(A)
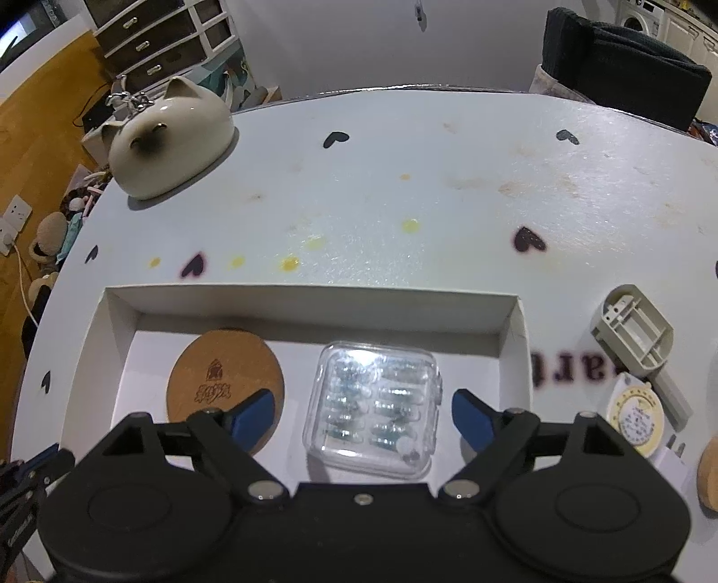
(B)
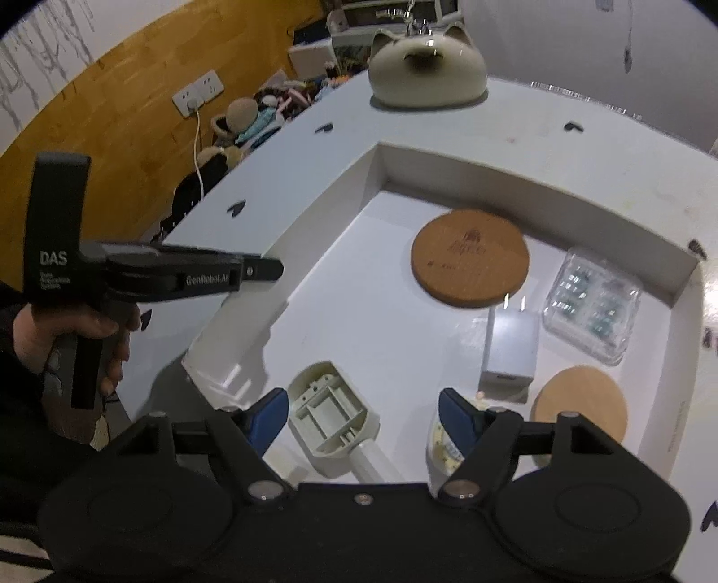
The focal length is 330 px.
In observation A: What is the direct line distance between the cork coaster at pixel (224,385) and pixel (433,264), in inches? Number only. 6.7
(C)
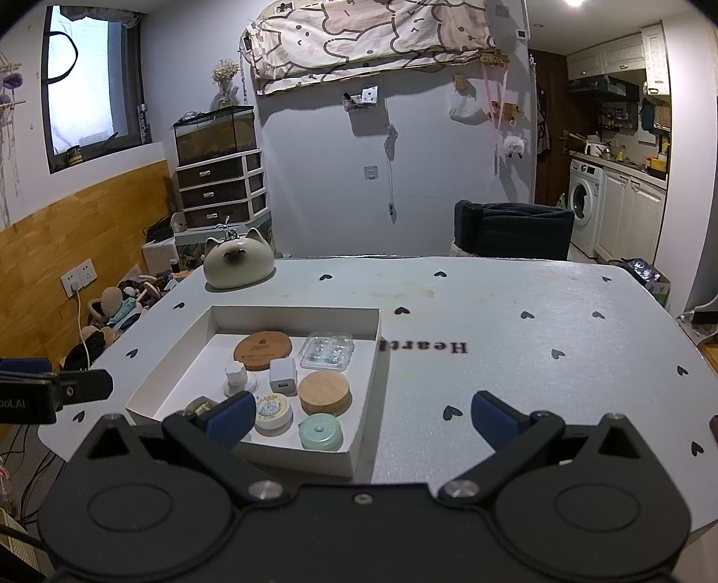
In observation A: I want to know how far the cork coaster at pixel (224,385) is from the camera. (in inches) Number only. 8.3
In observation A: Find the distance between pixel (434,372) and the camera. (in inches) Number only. 7.8
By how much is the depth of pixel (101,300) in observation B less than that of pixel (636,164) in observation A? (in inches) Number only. 4.5
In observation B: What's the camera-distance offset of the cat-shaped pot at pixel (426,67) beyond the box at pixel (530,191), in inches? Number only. 4.4
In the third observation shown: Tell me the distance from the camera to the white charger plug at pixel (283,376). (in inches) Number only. 17.2
